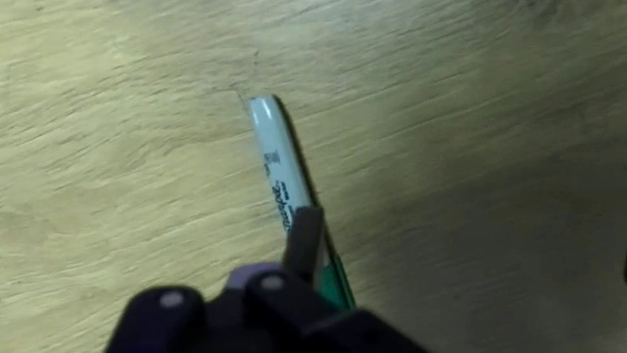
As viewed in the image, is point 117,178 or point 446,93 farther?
point 117,178

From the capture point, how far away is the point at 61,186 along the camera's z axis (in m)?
0.30

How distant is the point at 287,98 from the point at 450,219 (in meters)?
0.10

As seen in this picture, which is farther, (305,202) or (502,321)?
(502,321)

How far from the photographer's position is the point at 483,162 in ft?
0.89

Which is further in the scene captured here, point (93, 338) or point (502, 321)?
point (93, 338)

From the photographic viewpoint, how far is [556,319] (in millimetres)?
293

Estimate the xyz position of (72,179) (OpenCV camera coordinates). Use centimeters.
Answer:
(-12.0, 0.1, 29.6)

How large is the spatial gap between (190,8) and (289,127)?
0.07 metres

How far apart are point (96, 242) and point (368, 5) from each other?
0.18m

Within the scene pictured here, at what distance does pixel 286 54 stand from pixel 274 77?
12 millimetres

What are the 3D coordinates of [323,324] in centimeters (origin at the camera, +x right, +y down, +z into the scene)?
(0.2, 2.5, 9.6)

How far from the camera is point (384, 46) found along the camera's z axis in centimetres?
26.2

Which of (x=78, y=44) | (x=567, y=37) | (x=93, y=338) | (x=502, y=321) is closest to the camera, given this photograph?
(x=567, y=37)

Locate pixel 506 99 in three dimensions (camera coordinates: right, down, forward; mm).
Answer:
(91, -36, 263)

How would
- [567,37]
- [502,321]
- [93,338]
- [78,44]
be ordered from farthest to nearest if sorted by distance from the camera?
[93,338] > [502,321] > [78,44] > [567,37]

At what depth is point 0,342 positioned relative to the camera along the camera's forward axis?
0.33 metres

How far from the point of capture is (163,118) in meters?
0.28

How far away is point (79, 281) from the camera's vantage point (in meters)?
0.31

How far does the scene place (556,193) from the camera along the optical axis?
273 millimetres

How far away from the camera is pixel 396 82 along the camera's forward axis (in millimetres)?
266

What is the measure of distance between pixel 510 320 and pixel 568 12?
0.518 feet

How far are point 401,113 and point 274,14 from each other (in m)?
0.07
